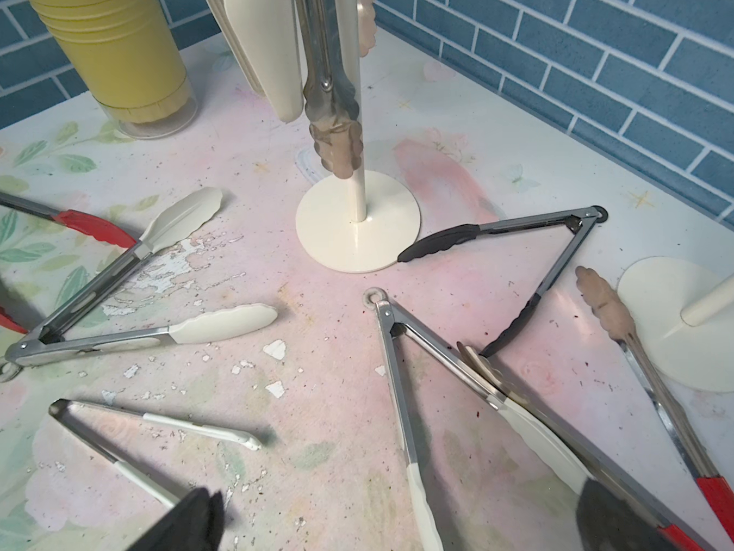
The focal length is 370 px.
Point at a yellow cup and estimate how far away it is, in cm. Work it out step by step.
Location: (107, 25)
Edge pixels: (73, 64), (160, 4)
Size in pixels = √((160 - 73)² + (64 - 4)²) = 106 px
Physical size ≈ 11.2 cm
Distance = focal length × physical size / size in pixels = 370 × 11.2 / 106 = 39.1 cm
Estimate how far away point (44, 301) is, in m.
0.36
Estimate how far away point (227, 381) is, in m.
0.33
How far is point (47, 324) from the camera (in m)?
0.33
